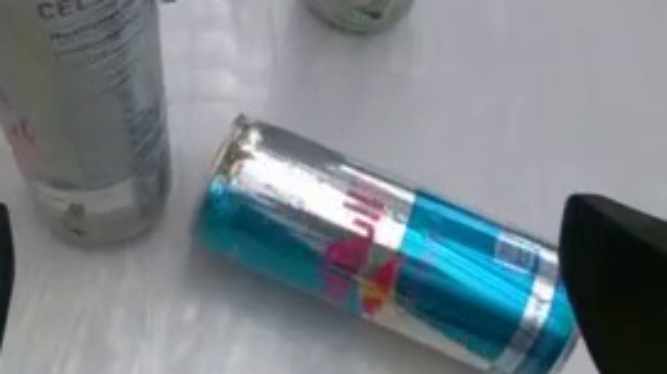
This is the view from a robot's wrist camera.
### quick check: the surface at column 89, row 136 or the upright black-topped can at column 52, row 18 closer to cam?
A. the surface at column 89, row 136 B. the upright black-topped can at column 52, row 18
B.

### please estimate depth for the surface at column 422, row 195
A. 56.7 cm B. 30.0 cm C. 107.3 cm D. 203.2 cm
B.

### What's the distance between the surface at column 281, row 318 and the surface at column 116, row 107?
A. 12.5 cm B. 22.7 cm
A.

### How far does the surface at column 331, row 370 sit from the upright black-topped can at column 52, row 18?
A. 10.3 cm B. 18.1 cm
B.

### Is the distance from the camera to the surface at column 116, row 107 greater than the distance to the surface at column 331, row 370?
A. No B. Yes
A.

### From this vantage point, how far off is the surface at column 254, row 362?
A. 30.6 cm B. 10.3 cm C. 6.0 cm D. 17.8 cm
A.

